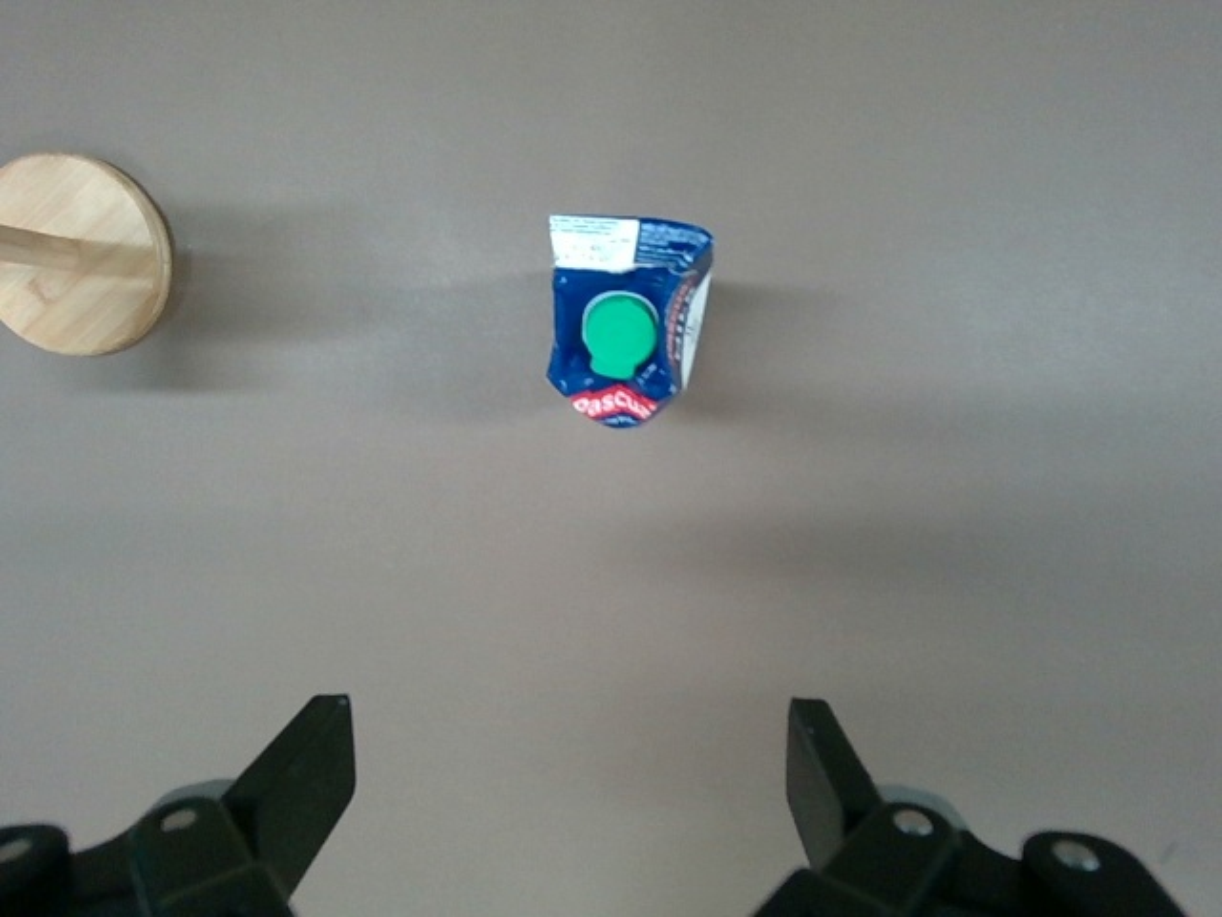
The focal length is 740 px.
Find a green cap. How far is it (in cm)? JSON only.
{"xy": [621, 319], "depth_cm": 31.4}
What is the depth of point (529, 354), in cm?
50.0
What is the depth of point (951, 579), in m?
0.517
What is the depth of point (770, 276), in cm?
48.8
